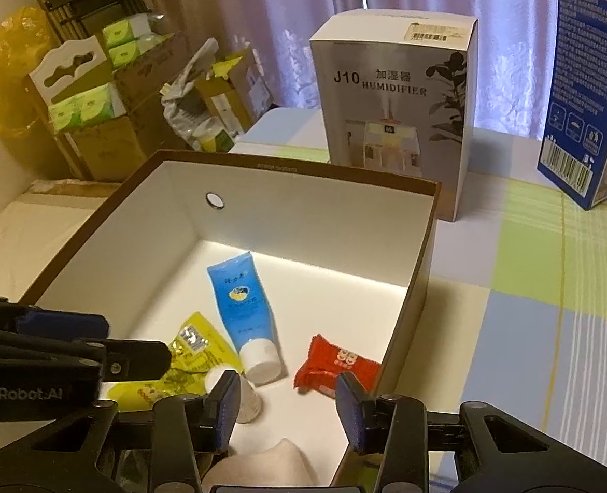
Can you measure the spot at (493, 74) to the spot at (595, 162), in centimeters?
104.2 cm
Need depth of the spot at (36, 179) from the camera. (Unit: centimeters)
130.9 cm
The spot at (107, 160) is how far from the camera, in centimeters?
104.4 cm
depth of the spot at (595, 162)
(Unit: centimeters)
32.0 cm
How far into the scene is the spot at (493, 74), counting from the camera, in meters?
1.151 m
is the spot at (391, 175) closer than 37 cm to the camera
yes
